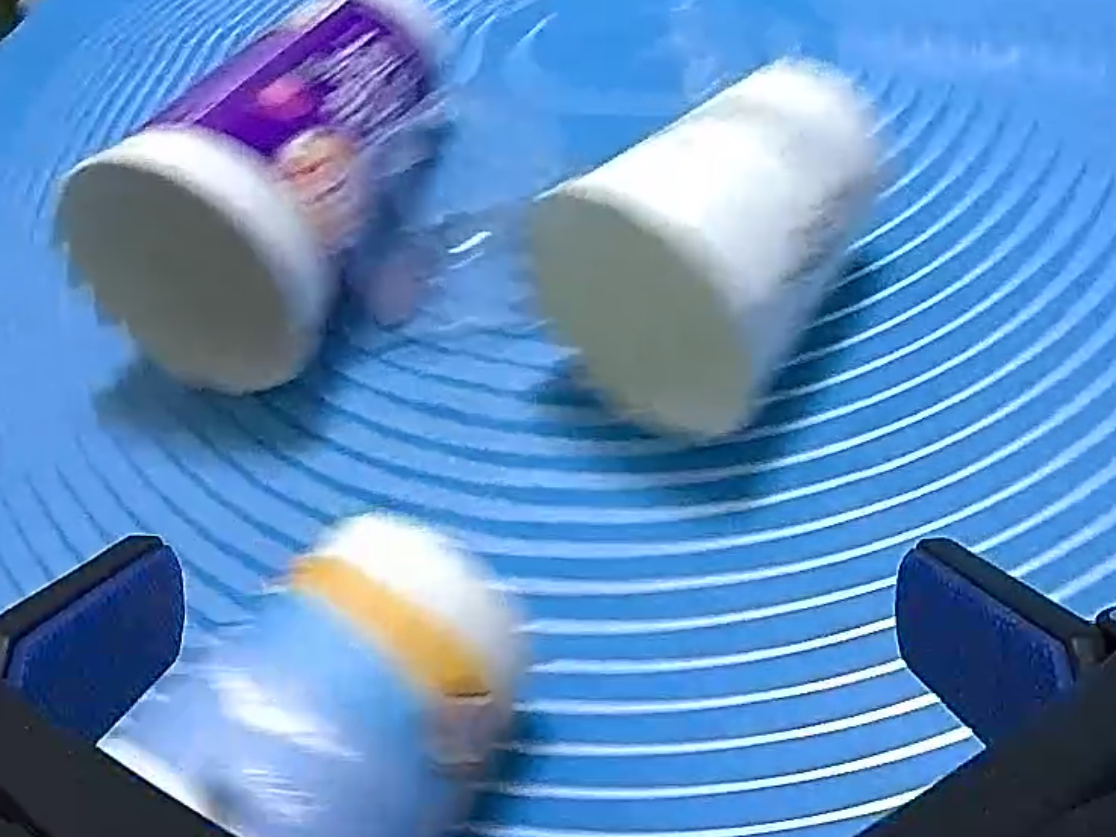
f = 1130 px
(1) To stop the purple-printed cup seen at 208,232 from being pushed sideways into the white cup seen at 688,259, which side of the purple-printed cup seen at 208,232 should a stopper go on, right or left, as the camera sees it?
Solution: right
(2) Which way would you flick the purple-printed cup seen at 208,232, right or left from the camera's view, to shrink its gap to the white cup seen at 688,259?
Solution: right
